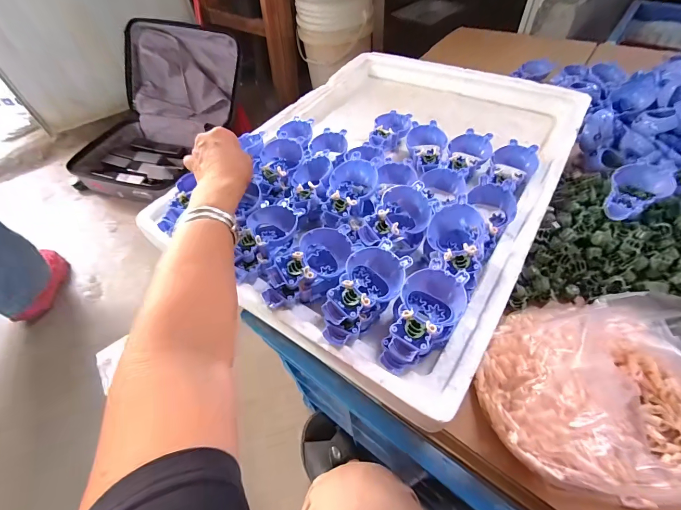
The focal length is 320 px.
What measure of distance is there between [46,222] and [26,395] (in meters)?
0.695

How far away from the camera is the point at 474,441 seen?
308 millimetres

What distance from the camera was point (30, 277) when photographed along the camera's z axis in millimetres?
903

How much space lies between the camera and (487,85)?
23.68 inches

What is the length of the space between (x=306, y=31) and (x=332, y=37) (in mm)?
120

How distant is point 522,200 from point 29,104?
180.4 centimetres

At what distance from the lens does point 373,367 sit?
0.295 m

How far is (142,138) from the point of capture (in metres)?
1.408

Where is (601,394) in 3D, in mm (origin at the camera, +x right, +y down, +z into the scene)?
(240, 129, 296)

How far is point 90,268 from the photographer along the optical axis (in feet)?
3.417

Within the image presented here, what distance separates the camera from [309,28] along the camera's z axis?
4.177 ft

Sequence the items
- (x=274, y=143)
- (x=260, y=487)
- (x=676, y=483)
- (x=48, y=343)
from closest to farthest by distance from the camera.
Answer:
(x=676, y=483) → (x=274, y=143) → (x=260, y=487) → (x=48, y=343)

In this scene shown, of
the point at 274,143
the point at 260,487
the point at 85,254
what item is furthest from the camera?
the point at 85,254

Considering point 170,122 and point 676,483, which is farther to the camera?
point 170,122

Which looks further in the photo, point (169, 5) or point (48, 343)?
point (169, 5)

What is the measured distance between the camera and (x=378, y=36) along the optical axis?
1.511 metres

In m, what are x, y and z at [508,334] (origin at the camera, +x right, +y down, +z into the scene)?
(0.179, 0.085, 0.342)

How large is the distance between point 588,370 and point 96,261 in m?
1.289

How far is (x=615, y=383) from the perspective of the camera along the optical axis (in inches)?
11.42

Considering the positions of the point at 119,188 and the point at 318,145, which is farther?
the point at 119,188

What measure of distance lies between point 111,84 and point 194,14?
45.8cm

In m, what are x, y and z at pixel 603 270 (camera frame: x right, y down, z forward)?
(0.312, 0.018, 0.381)

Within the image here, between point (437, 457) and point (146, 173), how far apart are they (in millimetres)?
1365
